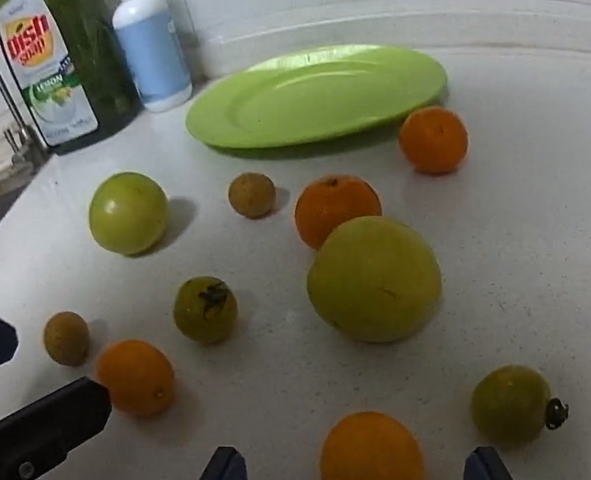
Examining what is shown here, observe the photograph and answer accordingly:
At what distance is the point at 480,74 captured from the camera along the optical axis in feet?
1.271

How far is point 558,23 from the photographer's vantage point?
0.417m

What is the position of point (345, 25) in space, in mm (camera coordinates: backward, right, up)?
(-468, 47, 246)

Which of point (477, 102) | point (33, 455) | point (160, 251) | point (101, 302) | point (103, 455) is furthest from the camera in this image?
point (477, 102)

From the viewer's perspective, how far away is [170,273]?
0.248m

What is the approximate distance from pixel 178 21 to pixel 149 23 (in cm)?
9.3

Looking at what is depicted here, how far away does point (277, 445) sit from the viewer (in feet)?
0.506

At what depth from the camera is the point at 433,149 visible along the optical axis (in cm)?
24.7

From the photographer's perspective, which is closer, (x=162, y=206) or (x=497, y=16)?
(x=162, y=206)

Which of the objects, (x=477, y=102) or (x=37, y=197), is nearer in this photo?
(x=477, y=102)

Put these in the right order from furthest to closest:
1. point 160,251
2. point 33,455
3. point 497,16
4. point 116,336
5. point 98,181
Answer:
point 497,16
point 98,181
point 160,251
point 116,336
point 33,455

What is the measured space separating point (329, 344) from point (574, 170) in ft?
0.649

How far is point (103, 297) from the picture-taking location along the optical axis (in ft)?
0.813

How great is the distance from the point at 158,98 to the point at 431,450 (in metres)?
0.441

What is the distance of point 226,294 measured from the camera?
192 mm

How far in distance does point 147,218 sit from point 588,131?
12.24 inches

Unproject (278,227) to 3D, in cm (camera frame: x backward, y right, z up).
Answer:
(-25.5, -1.0, 0.7)

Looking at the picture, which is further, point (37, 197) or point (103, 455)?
point (37, 197)

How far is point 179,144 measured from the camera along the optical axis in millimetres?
388

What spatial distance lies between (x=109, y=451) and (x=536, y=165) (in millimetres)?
286

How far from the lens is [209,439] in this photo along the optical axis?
0.163m

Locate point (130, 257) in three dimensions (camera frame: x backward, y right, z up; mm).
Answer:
(-271, -104, -7)

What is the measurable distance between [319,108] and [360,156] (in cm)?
9.0
